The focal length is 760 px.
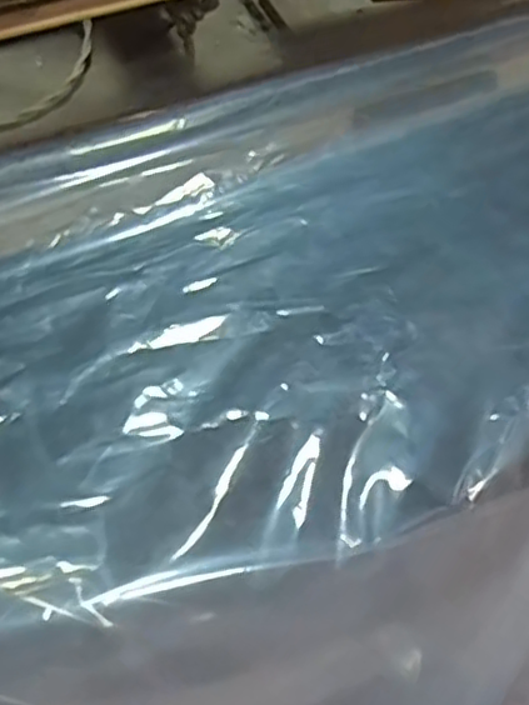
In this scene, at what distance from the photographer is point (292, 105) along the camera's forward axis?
387 mm

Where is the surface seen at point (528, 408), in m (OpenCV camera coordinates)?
(0.109, 0.023, 0.310)

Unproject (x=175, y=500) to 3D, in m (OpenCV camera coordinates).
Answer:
(-0.034, 0.057, 0.300)

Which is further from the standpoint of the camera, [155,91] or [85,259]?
[155,91]

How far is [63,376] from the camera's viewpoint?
0.315 m

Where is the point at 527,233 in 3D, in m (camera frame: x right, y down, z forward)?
(0.131, -0.059, 0.367)

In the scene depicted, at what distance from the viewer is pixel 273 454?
12.34 inches

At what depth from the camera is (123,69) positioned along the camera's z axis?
41.5cm

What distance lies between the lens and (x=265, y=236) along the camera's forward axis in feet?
1.188

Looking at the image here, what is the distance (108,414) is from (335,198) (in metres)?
0.156

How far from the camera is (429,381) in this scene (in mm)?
325

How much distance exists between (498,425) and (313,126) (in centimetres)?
18.6

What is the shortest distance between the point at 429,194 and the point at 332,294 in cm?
8.1

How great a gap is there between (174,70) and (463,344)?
8.55 inches

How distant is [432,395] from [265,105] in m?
0.172

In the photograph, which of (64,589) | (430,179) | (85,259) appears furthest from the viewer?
(430,179)

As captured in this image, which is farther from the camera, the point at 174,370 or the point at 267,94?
the point at 267,94

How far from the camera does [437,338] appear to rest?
1.104 feet

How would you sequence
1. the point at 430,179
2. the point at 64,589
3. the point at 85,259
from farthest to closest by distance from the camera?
the point at 430,179 > the point at 85,259 > the point at 64,589

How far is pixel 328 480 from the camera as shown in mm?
306

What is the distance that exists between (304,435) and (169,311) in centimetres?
8.1

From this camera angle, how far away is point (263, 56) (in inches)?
17.27

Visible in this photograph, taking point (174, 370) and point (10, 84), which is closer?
point (174, 370)
